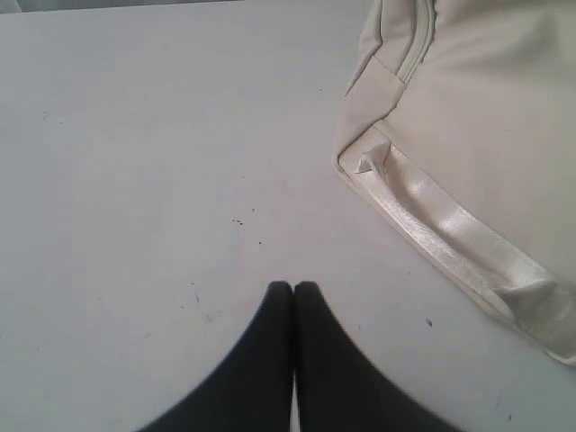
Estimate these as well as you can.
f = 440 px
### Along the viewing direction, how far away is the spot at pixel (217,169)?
about 36.5 cm

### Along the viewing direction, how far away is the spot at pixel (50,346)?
about 25.0 cm

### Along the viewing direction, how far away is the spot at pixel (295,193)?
about 34.1 cm

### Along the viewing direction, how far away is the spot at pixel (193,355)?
about 24.4 cm

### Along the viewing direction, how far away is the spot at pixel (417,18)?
about 32.0 cm

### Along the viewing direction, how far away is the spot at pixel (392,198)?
about 28.9 cm

